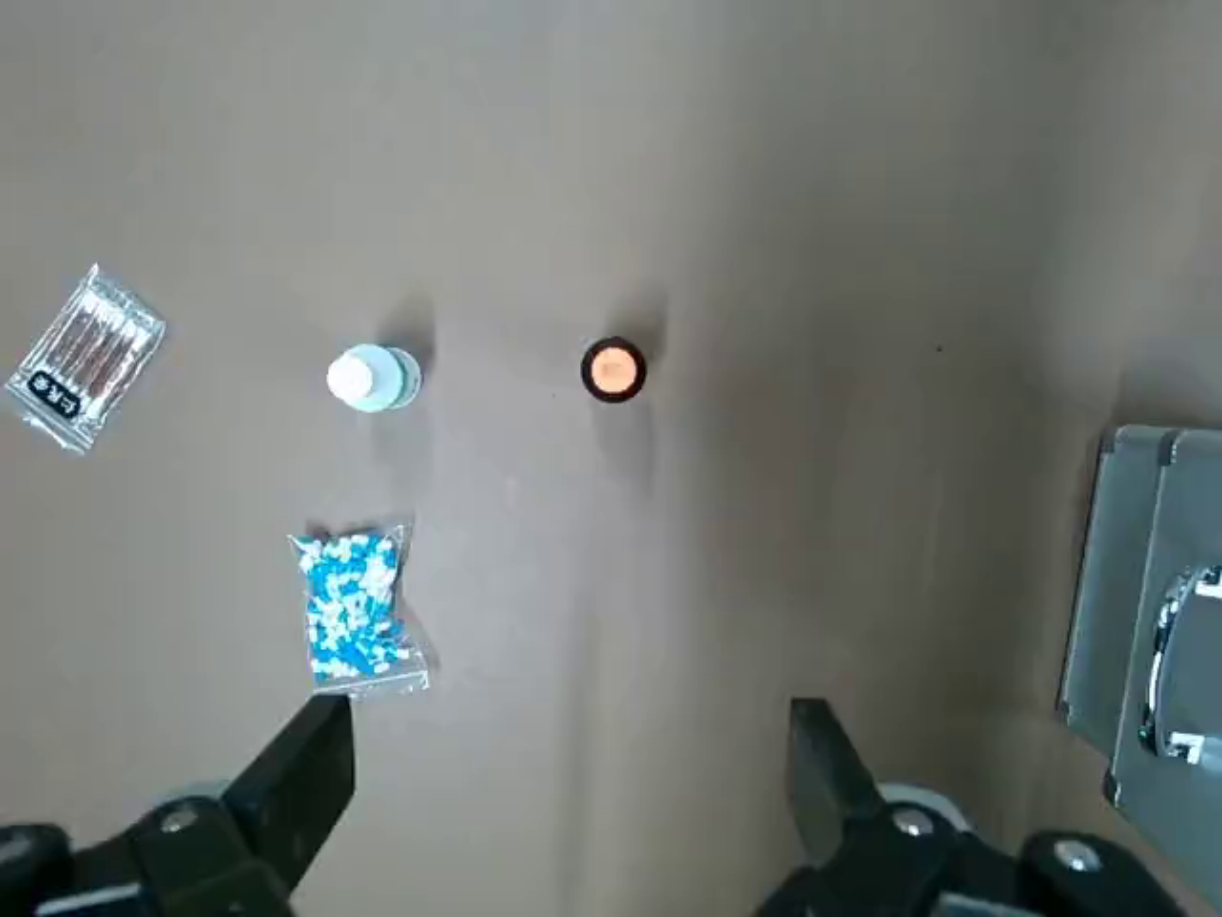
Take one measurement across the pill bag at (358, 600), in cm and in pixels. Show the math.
Actual span ≈ 13.1 cm
Endpoints: (349, 533), (372, 692)
Apparent span = √((372 - 349)² + (692 - 533)²) = 161 px
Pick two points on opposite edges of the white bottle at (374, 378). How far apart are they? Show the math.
Actual span ≈ 4.3 cm
Endpoints: (374, 346), (374, 411)
Apparent span = 411 - 346 = 65 px
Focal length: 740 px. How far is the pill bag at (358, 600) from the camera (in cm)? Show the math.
Distance = focal length × actual span / apparent span = 740 × 13.1 / 161 = 60.2 cm
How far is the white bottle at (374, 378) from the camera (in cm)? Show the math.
Distance = focal length × actual span / apparent span = 740 × 4.3 / 65 = 49.0 cm
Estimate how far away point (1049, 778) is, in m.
0.610
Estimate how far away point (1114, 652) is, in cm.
52.9
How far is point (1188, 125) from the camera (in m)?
0.551
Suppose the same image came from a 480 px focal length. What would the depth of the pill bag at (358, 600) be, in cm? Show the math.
Distance = focal length × actual span / apparent span = 480 × 13.1 / 161 = 39.1 cm
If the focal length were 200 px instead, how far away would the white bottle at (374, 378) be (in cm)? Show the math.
Distance = focal length × actual span / apparent span = 200 × 4.3 / 65 = 13.2 cm
